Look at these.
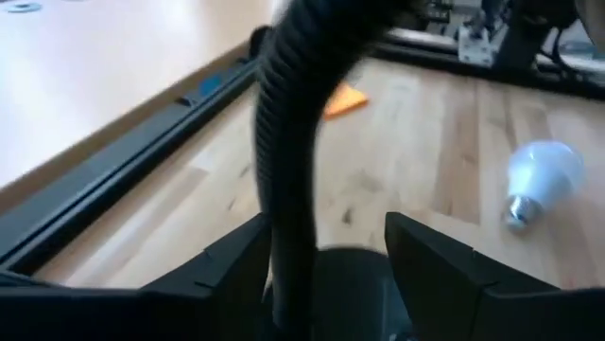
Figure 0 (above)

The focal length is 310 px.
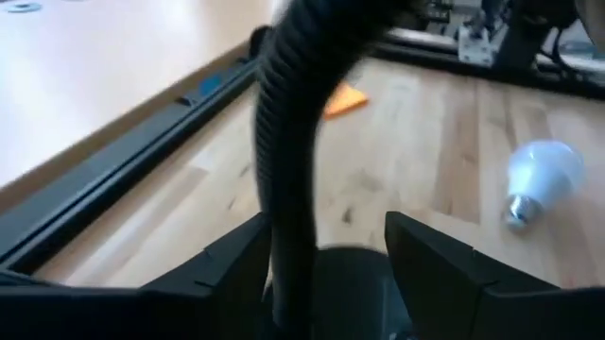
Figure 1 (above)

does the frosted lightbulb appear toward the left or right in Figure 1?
right
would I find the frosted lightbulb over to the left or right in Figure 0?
right
